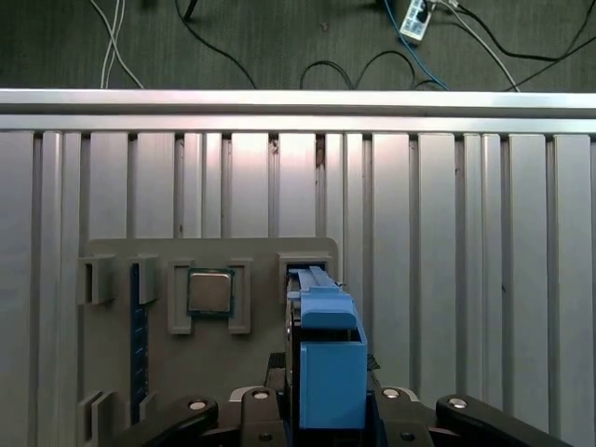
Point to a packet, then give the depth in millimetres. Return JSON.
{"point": null, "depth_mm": null}
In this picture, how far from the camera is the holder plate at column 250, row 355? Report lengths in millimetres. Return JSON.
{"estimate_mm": 301}
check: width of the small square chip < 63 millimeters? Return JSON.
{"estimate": true}
